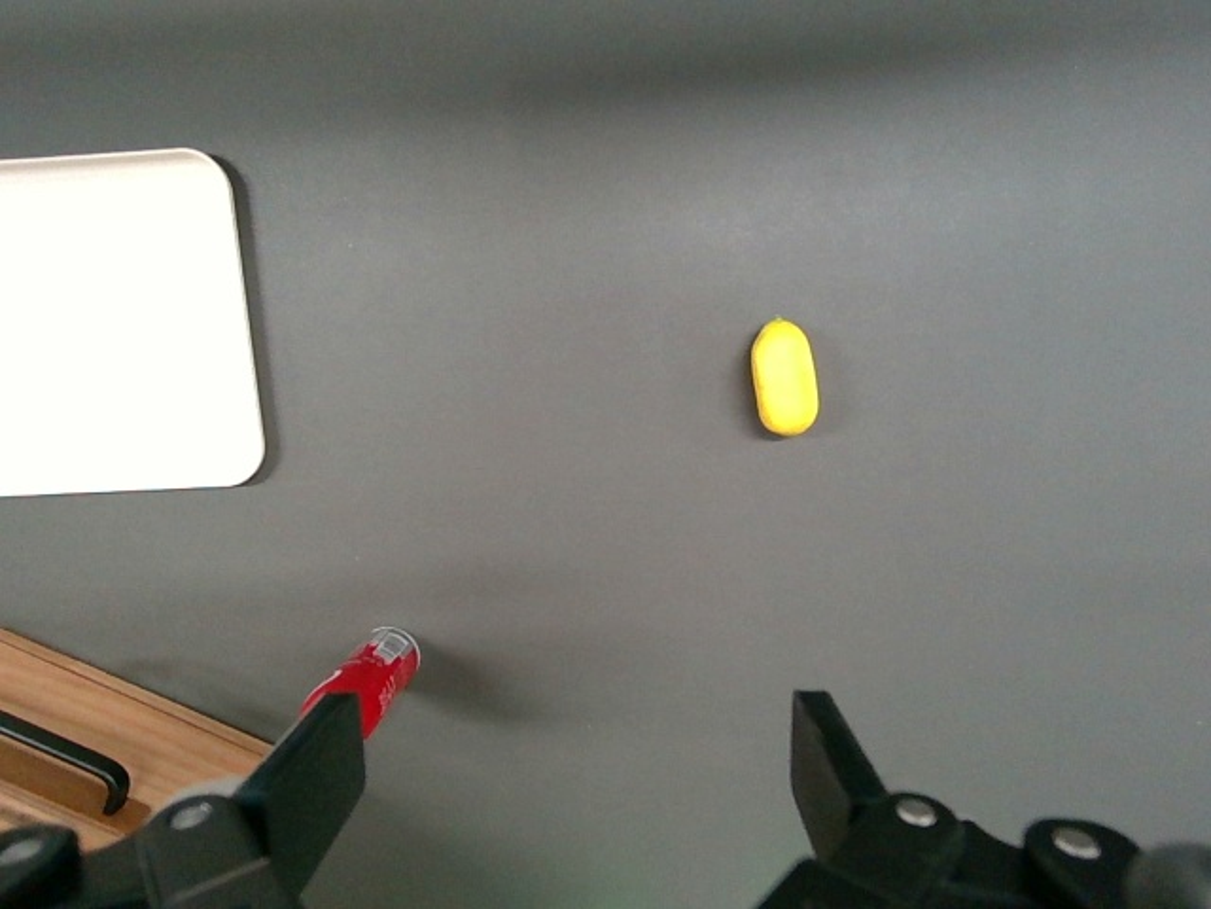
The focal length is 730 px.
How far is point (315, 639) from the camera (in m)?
0.63
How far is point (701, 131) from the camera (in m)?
0.56
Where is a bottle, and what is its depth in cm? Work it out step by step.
Location: (369, 680)
Edge pixels: (341, 666), (391, 703)
Size in the image = √((391 - 341)² + (703 - 666)²) = 62 px
True size ≈ 4.9 cm
Distance from the camera = focal length × true size / size in the image = 730 × 4.9 / 62 = 57.7 cm
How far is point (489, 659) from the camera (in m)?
0.63
